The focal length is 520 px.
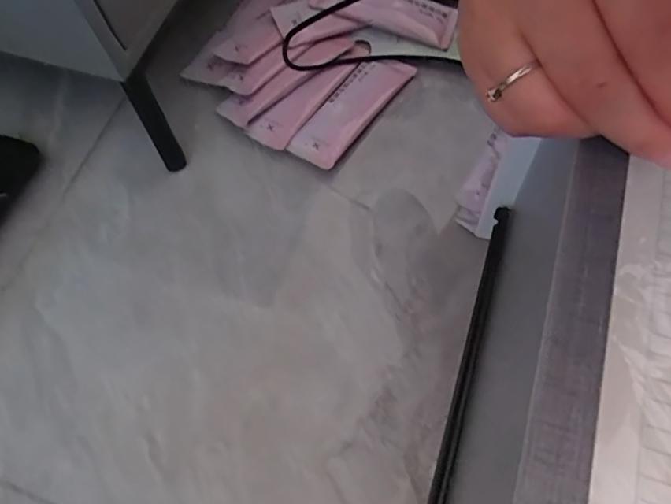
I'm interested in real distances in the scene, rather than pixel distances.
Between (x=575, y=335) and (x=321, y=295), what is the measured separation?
0.319 metres

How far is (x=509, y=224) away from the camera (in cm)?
32.0

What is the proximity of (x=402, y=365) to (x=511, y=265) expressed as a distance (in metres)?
0.165

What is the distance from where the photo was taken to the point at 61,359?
17.23 inches

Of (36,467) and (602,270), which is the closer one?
(602,270)

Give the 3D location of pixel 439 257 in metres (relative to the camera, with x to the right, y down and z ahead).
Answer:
(0.093, 0.005, 0.464)

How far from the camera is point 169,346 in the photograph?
1.413ft

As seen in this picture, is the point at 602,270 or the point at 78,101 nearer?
the point at 602,270

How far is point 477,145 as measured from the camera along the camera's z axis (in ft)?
1.601

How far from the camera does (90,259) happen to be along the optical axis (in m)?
0.480

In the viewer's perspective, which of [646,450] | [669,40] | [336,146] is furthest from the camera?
[336,146]

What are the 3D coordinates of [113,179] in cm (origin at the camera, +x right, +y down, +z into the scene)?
(-22.1, -7.1, 51.2)

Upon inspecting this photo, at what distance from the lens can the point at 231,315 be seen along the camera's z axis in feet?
1.456

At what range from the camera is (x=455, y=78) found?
1.711 feet

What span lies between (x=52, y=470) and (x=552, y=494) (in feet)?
1.364

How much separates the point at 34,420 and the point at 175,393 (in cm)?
11.9

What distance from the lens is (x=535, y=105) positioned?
15.6 cm

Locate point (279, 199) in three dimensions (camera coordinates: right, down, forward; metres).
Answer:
(-0.053, -0.050, 0.497)

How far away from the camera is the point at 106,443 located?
1.384ft

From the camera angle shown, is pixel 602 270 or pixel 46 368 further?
pixel 46 368

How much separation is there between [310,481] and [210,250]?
217mm

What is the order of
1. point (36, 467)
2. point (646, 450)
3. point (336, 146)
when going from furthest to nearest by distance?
point (336, 146), point (36, 467), point (646, 450)

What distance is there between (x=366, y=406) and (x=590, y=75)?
13.17 inches
